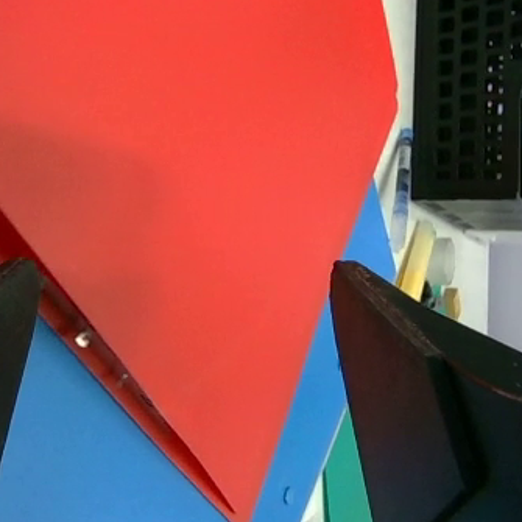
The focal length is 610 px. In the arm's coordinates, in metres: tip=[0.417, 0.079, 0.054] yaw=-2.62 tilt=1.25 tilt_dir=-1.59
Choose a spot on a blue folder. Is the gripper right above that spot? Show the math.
Blue folder: at (89, 497)
Where the gripper would land: (67, 270)
Error right in the image ~ 0.025 m
Error up in the image ~ -0.074 m
Image right, in the arm's axes = (cos(yaw), sin(yaw)) = (cos(-2.62), sin(-2.62)) = (-0.867, -0.498)
Image up, in the arm's axes = (-sin(yaw), cos(yaw)) = (0.498, -0.867)
Move = error right * image right + error up * image up = 0.025 * (-0.867, -0.498) + (-0.074) * (0.498, -0.867) = (-0.059, 0.052) m
New position = tip + move = (0.417, 0.079) + (-0.059, 0.052) = (0.358, 0.131) m
Length of the move = sqrt((-0.059)**2 + 0.052**2) = 0.079 m
Lined up (within 0.02 m)? 0.079 >= 0.02, so no
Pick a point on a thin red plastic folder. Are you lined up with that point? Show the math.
Thin red plastic folder: at (131, 69)
Where the gripper would land: (67, 270)
Error right in the image ~ 0.025 m
Error up in the image ~ 0.063 m
Image right, in the arm's axes = (cos(yaw), sin(yaw)) = (cos(-2.62), sin(-2.62)) = (-0.867, -0.498)
Image up, in the arm's axes = (-sin(yaw), cos(yaw)) = (0.498, -0.867)
Move = error right * image right + error up * image up = 0.025 * (-0.867, -0.498) + 0.063 * (0.498, -0.867) = (0.010, -0.067) m
New position = tip + move = (0.417, 0.079) + (0.010, -0.067) = (0.427, 0.012) m
Length of the move = sqrt(0.010**2 + (-0.067)**2) = 0.068 m
Lined up (within 0.02 m)? 0.068 >= 0.02, so no
